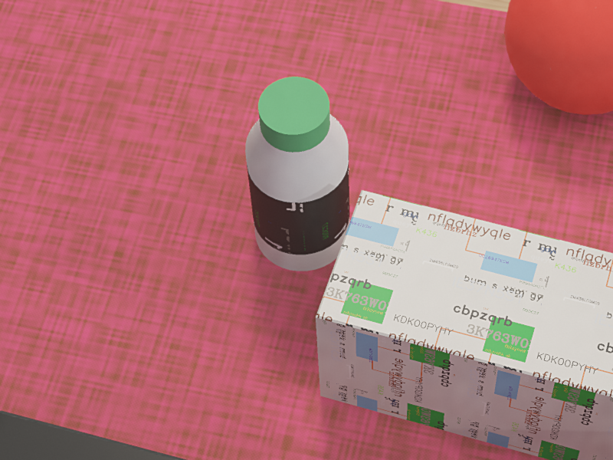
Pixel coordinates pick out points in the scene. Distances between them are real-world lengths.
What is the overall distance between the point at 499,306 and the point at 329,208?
0.10 meters

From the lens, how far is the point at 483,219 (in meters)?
0.75

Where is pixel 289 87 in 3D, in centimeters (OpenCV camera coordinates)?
(-0.7, -6.0, 66.7)

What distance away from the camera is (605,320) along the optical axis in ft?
2.07

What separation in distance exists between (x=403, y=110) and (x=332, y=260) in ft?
0.31

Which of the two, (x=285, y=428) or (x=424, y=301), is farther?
(x=285, y=428)

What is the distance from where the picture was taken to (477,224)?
2.157 feet

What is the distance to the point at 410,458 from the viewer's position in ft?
2.25

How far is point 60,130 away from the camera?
782 millimetres

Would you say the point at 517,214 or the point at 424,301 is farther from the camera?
the point at 517,214

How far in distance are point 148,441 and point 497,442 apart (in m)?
0.15

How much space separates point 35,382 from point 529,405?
22.3cm

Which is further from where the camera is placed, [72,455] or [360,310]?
[72,455]

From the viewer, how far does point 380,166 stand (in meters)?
0.76

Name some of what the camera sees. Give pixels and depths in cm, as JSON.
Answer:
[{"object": "bottle", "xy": [298, 175], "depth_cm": 67.2}]

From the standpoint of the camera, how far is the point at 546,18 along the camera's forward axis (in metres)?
0.73

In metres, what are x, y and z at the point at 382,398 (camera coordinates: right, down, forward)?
(0.033, 0.073, 0.682)

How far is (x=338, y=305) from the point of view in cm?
64.0
